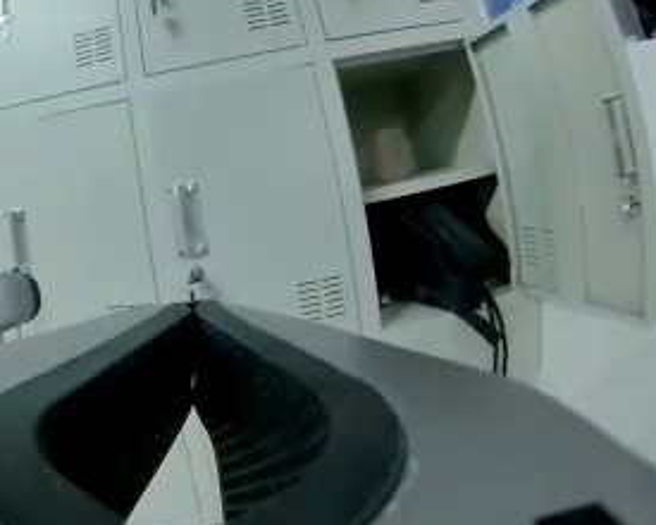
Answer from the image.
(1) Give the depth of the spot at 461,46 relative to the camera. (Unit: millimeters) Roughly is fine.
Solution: about 558 mm
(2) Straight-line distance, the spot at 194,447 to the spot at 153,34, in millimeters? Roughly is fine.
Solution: about 674 mm
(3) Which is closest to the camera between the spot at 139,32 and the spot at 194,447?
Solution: the spot at 139,32
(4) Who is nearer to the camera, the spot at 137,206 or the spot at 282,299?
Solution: the spot at 137,206
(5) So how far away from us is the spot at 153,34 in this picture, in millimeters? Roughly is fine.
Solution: about 420 mm
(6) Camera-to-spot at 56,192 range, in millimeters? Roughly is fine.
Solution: about 437 mm
